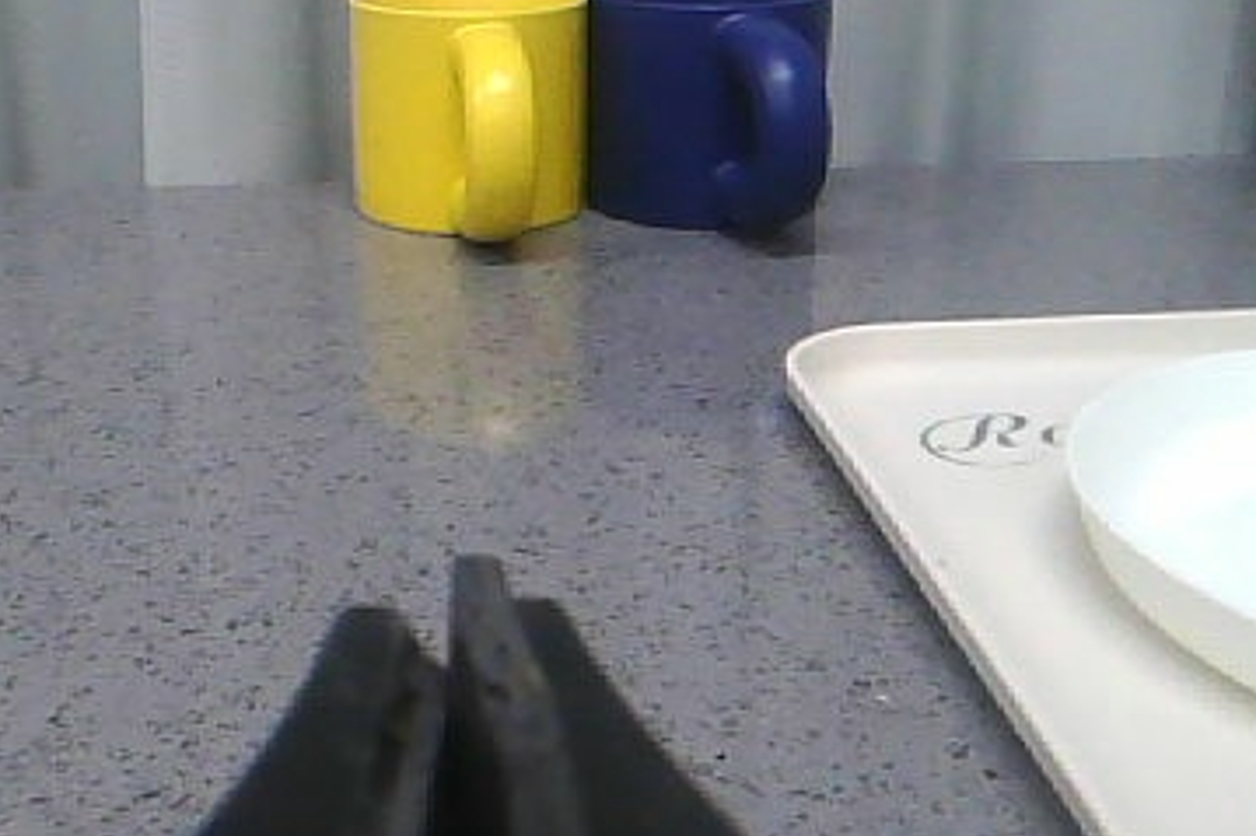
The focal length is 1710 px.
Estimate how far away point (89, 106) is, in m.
0.718
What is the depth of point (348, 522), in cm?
39.0
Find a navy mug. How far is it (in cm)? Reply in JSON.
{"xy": [704, 64], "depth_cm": 59.4}
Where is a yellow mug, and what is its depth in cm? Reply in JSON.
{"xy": [463, 64], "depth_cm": 58.0}
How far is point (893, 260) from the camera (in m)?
0.578
